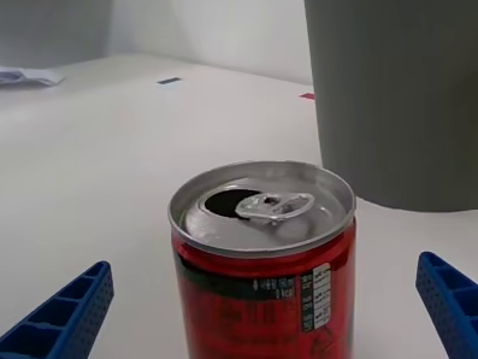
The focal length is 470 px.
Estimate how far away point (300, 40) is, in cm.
65.3
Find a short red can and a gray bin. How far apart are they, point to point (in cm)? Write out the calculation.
Short red can: at (267, 336), depth ~ 11.7 cm
Gray bin: at (424, 12), depth ~ 26.5 cm
Offset across the image ~ 14.8 cm
Depth offset = 26.5 - 11.7 = 14.8 cm
Straight-line distance = sqrt(offset across the image**2 + depth offset**2) = sqrt(14.8**2 + 14.8**2) = 20.9 cm
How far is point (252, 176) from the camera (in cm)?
14.8
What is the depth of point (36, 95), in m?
0.673
